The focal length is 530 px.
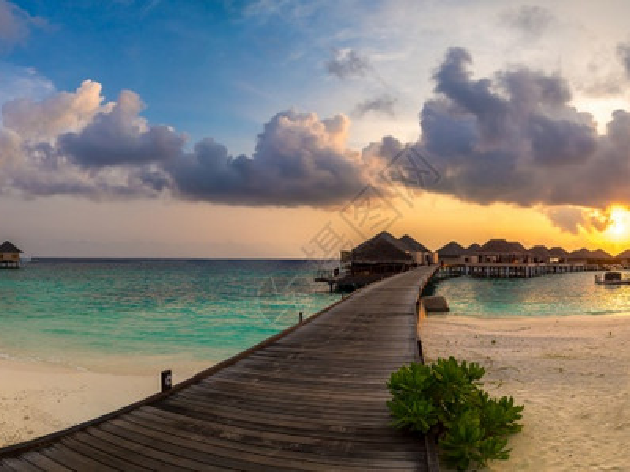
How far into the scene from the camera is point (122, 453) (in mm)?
4995

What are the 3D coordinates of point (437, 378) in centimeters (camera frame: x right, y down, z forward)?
(129, 149, 541)

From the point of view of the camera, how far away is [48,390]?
35.7 ft

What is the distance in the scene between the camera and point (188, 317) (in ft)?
86.7

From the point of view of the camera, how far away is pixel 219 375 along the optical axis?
8056mm

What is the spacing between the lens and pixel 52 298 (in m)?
39.6

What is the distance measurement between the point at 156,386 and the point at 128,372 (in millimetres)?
2223

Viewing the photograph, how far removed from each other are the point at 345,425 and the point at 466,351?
7.13m

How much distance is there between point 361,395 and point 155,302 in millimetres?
30150

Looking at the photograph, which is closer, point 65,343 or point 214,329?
point 65,343

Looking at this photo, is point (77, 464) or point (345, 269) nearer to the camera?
point (77, 464)

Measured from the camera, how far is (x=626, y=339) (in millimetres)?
12706

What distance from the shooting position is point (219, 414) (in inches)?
241

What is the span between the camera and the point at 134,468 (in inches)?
185

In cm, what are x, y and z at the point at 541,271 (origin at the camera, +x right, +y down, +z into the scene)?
(3329, 517, 7478)

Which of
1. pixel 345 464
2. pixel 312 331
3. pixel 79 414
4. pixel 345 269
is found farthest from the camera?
pixel 345 269

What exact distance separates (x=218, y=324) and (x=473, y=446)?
769 inches

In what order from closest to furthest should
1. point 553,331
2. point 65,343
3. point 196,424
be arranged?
point 196,424
point 553,331
point 65,343

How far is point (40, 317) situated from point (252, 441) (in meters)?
25.2

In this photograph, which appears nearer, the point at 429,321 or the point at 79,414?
the point at 79,414

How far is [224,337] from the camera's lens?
63.6ft

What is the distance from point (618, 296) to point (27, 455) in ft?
121

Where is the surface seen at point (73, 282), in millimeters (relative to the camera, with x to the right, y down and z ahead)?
(-28370, 5498, 64397)
